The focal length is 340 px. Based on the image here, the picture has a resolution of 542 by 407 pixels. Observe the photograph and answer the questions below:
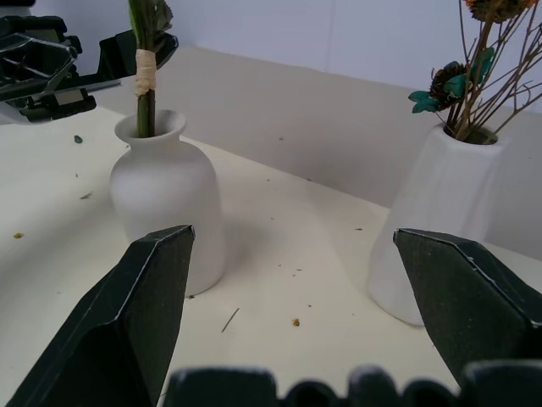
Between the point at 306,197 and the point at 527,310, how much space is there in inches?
13.26

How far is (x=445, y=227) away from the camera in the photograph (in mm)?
218

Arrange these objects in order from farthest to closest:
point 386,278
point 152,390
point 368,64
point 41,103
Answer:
point 368,64 → point 386,278 → point 41,103 → point 152,390

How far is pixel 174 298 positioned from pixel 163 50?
0.17 metres

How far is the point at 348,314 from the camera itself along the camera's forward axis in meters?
0.27

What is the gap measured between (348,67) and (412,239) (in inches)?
24.47

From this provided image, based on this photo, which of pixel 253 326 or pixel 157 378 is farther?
pixel 253 326

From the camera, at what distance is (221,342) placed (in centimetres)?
25.3

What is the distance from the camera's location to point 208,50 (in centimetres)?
80.3

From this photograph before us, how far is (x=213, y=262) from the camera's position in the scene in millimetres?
274

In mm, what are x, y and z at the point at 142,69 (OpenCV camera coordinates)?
(-74, -79, 198)

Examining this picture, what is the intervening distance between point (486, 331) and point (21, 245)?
393mm

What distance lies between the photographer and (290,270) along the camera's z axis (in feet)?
1.01

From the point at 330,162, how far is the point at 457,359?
1.285ft

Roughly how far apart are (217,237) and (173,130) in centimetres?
8.9

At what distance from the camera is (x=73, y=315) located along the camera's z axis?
60mm

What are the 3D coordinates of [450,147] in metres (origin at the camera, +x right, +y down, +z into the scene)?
(0.111, -0.034, 0.202)

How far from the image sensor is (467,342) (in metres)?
0.07

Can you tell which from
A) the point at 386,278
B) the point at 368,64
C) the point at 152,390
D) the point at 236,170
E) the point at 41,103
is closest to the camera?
the point at 152,390

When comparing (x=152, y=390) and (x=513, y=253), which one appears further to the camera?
(x=513, y=253)

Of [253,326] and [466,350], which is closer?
[466,350]

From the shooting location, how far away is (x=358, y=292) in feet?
0.95

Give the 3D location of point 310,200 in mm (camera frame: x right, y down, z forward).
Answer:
(50, -3, 389)
